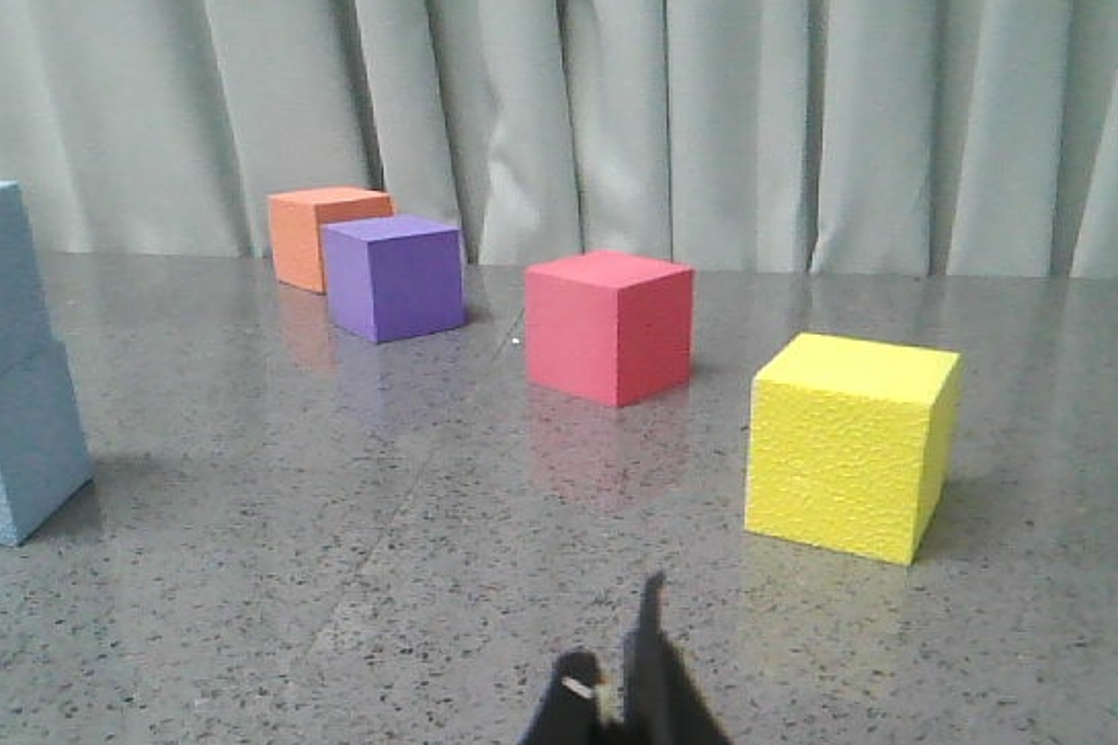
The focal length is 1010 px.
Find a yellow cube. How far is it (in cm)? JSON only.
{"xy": [854, 444], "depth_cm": 33.7}
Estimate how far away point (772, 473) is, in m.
0.356
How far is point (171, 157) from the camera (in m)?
0.775
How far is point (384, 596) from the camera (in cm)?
32.6
